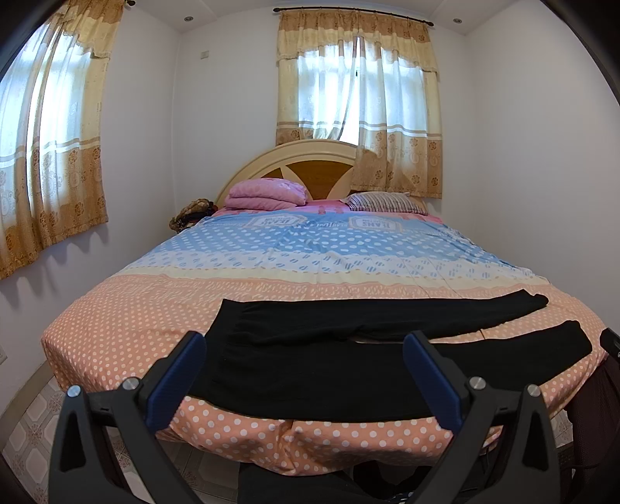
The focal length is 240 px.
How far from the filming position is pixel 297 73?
1.590 metres

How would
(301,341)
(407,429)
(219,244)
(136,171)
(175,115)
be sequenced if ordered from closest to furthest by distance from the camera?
(407,429) < (301,341) < (219,244) < (136,171) < (175,115)

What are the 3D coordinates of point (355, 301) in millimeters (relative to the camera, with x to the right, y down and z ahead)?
(119, 81, 521)

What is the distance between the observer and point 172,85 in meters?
1.630

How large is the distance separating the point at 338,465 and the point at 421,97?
2449 millimetres

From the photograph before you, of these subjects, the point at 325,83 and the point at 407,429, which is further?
the point at 325,83

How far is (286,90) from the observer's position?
1666mm

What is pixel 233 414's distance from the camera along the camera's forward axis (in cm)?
27.9

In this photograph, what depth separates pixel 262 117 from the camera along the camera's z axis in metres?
1.810

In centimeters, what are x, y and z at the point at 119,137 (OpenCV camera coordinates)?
(-139.1, -96.9, 119.3)

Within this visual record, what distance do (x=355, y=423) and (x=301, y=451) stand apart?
85mm

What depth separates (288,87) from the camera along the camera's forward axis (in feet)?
5.425

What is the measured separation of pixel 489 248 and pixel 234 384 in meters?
2.328

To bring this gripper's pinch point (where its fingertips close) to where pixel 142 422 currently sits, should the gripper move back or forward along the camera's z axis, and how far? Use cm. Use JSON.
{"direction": "back", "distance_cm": 8.3}

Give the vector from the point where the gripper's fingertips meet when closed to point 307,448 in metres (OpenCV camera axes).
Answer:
(0.006, 0.214, 0.122)

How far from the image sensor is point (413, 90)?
1530 mm

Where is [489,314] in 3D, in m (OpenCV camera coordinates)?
(0.440, 0.115, 0.419)

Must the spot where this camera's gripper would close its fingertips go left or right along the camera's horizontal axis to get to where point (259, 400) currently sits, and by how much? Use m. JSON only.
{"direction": "left", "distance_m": 0.061}

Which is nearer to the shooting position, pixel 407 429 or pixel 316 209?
pixel 407 429

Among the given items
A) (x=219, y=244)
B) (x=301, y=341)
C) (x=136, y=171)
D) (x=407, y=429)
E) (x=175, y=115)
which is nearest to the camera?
(x=407, y=429)

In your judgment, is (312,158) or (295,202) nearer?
(295,202)

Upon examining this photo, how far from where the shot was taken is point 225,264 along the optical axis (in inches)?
29.74

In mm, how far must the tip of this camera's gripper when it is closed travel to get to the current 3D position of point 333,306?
382

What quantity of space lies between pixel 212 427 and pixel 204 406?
38 millimetres

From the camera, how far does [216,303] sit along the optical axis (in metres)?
0.541

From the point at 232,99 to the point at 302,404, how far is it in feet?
7.775

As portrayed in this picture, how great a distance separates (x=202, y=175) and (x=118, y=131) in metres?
0.979
